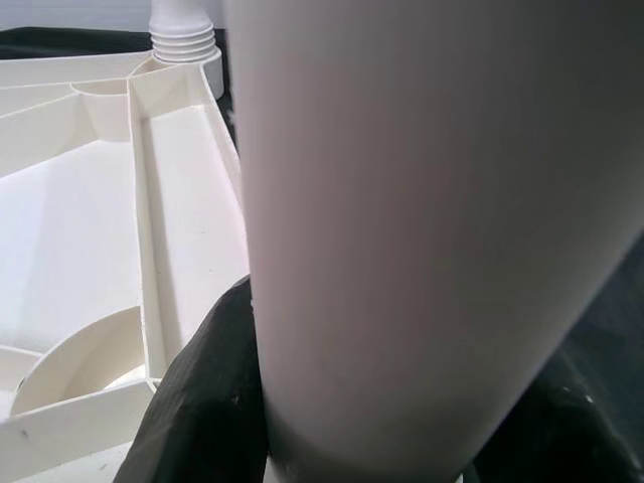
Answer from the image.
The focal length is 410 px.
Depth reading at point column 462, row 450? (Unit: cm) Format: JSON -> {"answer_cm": 5.8}
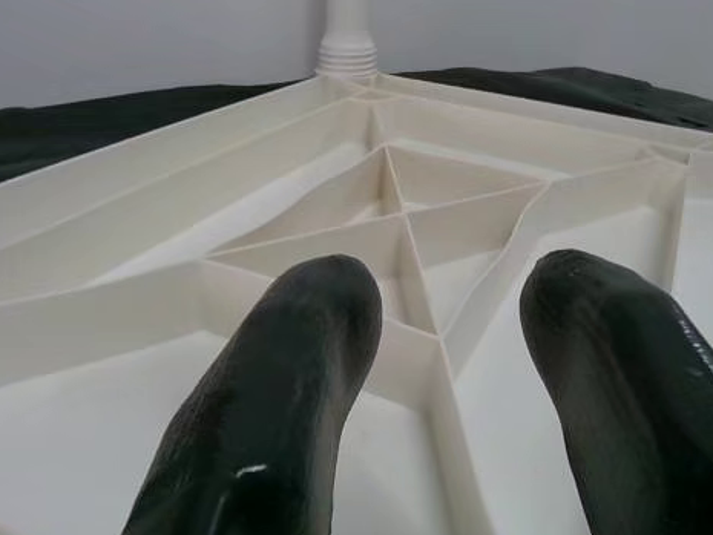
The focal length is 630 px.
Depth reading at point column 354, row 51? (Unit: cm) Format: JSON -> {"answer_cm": 54.5}
